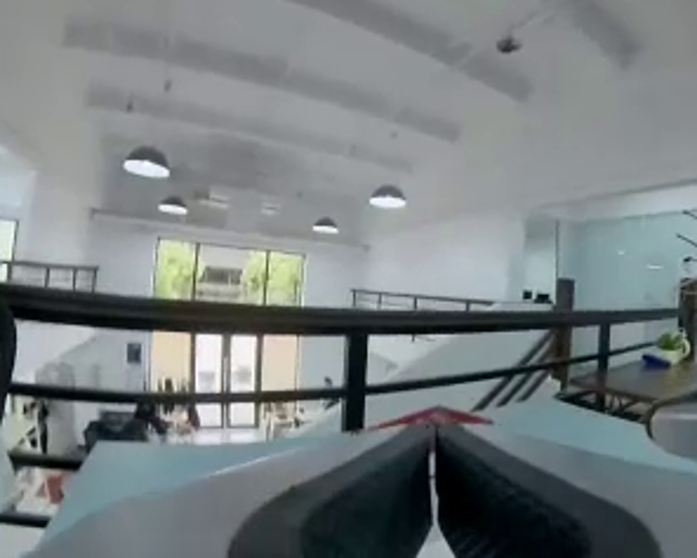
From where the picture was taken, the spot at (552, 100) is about 145.1 inches away.
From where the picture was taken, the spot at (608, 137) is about 119.2 inches away.
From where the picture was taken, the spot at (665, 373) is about 47.6 inches away.
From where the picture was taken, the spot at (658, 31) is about 85.0 inches away.
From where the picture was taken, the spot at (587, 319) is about 54.8 inches away.
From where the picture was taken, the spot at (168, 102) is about 185.8 inches away.
